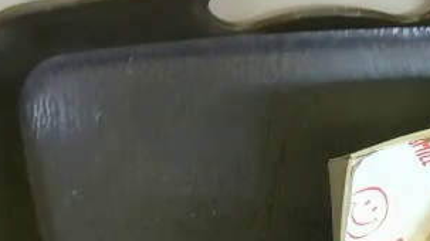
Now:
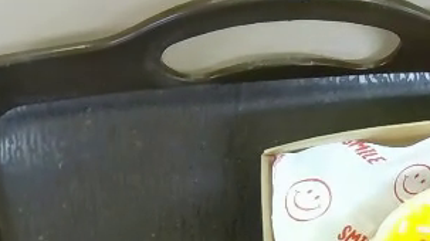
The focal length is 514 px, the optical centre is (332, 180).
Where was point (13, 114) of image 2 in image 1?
[50, 63]
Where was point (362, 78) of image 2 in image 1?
[406, 31]
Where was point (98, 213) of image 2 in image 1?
[135, 166]
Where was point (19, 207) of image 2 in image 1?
[51, 161]
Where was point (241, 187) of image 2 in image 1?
[284, 140]
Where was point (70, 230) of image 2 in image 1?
[104, 184]
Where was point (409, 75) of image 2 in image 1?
out of view
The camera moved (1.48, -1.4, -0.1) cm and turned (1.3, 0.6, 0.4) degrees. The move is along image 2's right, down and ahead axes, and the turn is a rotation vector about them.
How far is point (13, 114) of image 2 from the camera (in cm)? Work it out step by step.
Same point in image 1: (50, 63)
Lens distortion: too large to triangulate
Depth ≈ 17.6 cm
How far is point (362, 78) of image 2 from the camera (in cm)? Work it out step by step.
Same point in image 1: (406, 31)
Lens distortion: too large to triangulate
Depth ≈ 19.6 cm
